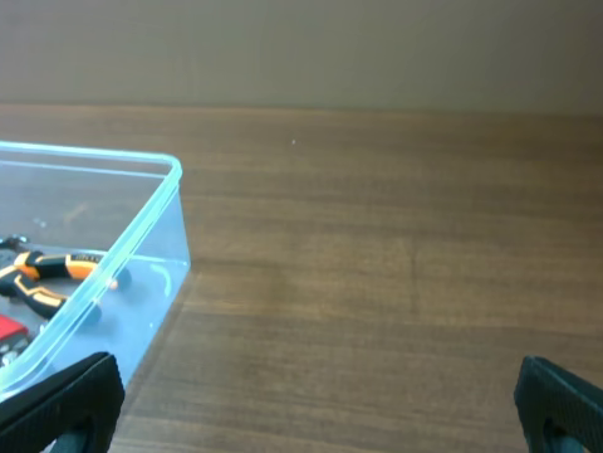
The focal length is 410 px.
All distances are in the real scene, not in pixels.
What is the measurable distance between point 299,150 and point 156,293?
0.268 m

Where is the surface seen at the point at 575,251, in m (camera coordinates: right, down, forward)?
(0.247, 0.022, 0.353)

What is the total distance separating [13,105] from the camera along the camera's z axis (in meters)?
0.626

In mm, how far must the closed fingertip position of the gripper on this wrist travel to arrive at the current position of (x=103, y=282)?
151

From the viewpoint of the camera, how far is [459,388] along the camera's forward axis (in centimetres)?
25.6

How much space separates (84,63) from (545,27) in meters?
0.649

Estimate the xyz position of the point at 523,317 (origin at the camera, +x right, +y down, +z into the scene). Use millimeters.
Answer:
(167, 69, 298)

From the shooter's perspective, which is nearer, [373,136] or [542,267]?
[542,267]

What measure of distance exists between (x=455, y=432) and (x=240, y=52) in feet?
1.748

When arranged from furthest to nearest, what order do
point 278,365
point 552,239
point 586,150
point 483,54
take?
point 483,54 > point 586,150 > point 552,239 > point 278,365

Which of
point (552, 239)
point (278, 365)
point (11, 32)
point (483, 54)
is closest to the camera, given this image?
point (278, 365)

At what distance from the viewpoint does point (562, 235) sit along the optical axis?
1.214 ft

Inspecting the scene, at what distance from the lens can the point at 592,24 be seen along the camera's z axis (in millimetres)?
512

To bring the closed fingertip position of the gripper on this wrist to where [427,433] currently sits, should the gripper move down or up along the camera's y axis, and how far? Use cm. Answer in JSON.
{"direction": "down", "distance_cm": 8.7}

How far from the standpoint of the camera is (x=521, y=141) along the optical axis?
1.698 ft

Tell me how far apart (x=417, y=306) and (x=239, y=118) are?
385 mm

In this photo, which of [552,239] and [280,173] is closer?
[552,239]

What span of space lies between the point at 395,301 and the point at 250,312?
111 millimetres

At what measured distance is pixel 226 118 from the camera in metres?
0.578

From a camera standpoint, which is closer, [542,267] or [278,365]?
[278,365]

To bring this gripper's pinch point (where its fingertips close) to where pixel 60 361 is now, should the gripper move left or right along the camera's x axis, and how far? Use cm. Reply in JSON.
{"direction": "left", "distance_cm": 11.6}

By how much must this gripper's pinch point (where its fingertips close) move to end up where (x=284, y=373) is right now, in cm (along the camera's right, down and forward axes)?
(-1.5, 6.2, 17.4)

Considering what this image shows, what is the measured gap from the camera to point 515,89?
57.2 cm

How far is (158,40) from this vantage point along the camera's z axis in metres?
0.580

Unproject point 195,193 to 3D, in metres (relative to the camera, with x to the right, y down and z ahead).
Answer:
(-0.111, -0.035, 0.435)

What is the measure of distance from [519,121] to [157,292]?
0.531m

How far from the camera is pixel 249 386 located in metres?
0.262
